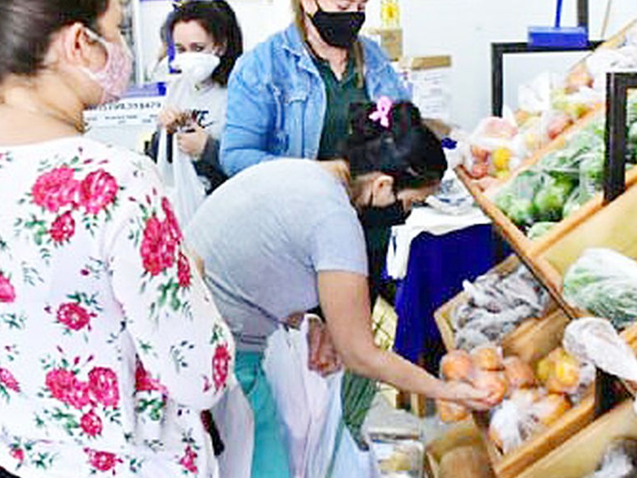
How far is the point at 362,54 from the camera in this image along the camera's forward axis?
266 cm

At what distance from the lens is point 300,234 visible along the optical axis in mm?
1731

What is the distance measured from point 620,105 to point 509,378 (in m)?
0.79

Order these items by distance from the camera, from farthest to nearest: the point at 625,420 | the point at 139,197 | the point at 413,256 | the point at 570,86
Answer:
the point at 413,256
the point at 570,86
the point at 625,420
the point at 139,197

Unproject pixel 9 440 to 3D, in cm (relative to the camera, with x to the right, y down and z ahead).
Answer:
(-43, 28, 128)

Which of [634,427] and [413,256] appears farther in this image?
[413,256]

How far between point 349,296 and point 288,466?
438 mm

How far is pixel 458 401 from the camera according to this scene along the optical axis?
2.05 metres

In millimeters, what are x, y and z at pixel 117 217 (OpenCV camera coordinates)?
(-244, -26, 1116)

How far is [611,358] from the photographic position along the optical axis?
118cm

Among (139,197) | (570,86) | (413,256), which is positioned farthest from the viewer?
(413,256)

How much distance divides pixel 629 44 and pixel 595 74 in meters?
0.11

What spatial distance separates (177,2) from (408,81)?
1717 millimetres

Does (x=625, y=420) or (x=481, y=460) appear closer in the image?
(x=625, y=420)

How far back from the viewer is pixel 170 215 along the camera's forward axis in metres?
1.19

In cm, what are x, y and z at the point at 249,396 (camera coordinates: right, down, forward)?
(-14, 32, 191)

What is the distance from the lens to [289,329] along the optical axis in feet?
6.72

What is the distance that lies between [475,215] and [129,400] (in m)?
2.63

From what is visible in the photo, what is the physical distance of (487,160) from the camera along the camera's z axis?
8.29 feet

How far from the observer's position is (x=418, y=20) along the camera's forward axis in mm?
9780

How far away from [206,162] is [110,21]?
2122 mm

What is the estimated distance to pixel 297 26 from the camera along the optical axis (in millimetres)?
2579

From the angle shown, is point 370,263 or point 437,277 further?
point 437,277
